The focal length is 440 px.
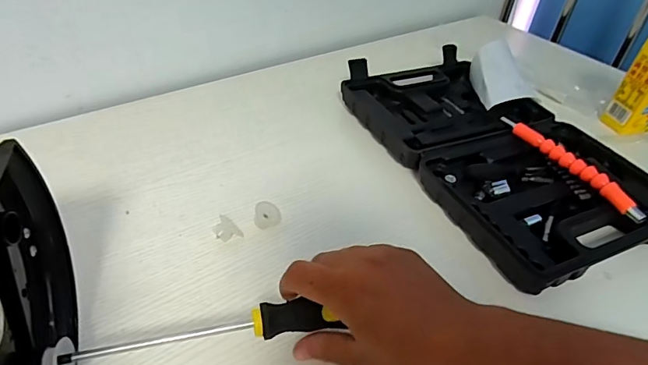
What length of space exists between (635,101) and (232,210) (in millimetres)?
497

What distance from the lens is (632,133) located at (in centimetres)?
56.3

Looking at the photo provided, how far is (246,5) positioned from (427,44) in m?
0.41

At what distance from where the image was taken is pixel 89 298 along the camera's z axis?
0.34 meters

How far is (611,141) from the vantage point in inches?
23.27

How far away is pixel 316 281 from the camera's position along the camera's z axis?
0.853ft

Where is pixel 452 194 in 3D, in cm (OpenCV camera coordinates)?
(11.7, 1.1, 40.3)

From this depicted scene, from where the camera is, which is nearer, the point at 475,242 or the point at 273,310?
the point at 273,310

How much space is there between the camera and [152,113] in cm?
54.5

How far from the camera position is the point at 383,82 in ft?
1.88

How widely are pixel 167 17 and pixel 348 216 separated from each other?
0.69 meters

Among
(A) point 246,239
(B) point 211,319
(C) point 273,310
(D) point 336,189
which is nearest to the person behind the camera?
(C) point 273,310

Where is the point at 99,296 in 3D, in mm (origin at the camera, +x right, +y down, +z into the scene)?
(-172, 87, 339)

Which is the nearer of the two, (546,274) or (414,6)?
(546,274)

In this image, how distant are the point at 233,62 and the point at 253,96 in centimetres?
45.1

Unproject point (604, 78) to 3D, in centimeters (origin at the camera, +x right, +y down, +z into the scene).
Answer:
(45.6, -16.9, 71.9)

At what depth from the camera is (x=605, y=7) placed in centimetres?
91.6

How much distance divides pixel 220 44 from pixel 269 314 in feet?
2.63

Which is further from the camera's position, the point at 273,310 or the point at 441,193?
the point at 441,193

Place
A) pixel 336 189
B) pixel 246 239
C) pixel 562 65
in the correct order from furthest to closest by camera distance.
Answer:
1. pixel 562 65
2. pixel 336 189
3. pixel 246 239

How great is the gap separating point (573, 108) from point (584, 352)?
0.49 metres

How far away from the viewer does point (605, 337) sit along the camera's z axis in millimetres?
251

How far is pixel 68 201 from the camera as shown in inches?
16.24
